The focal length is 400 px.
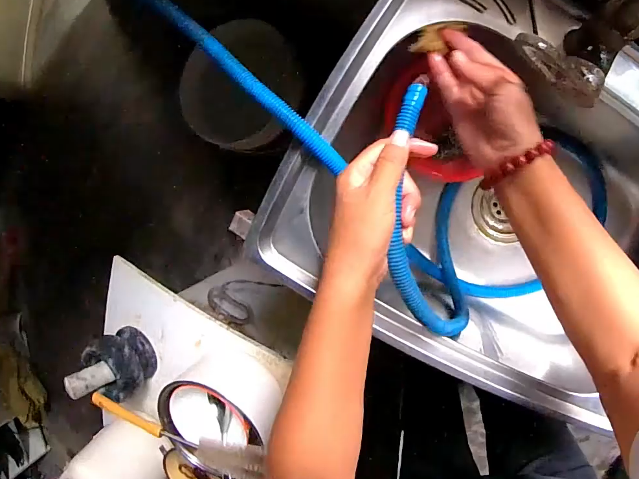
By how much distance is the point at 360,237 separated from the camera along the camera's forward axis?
29.4 centimetres

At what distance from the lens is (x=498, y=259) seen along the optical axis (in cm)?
54.3

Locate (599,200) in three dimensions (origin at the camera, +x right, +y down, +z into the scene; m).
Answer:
(0.407, -0.055, 0.478)

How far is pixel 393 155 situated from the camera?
0.306m

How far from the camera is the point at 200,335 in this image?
2.134ft

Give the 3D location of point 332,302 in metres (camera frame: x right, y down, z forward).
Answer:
(0.009, 0.047, 0.301)

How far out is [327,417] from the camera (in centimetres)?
29.7

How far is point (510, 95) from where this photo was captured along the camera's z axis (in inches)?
10.94

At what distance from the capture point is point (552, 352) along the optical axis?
1.617 feet

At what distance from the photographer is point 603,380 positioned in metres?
0.260

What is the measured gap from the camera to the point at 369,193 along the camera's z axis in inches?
11.71

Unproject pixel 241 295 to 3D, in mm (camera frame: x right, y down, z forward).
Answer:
(-173, 118, 846)
